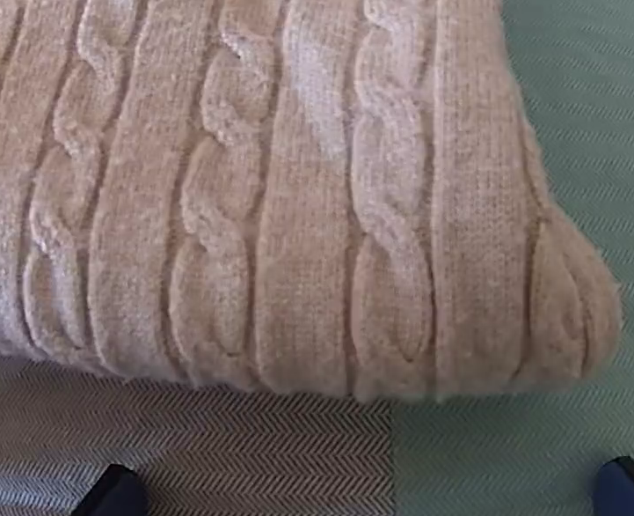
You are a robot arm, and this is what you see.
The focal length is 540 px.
- the spot at x=100, y=453 camera range: 94 mm
- nearer of the spot at x=615, y=7 and the spot at x=13, y=479: the spot at x=13, y=479
- the spot at x=620, y=223 z-depth: 97 mm
- Euclidean distance the spot at x=415, y=442 to the spot at x=13, y=479: 82 mm
- estimated depth of the spot at x=588, y=78: 109 mm
